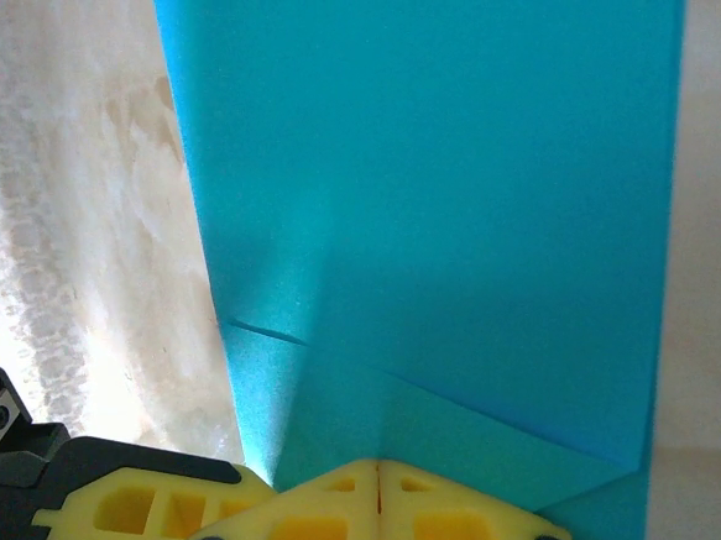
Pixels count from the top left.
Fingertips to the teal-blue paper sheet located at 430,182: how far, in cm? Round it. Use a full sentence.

From the fingertips, the distance to the teal-blue paper sheet located at 430,182 comes to 6 cm.

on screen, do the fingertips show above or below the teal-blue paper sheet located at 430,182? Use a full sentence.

In the photo, the fingertips are below the teal-blue paper sheet located at 430,182.

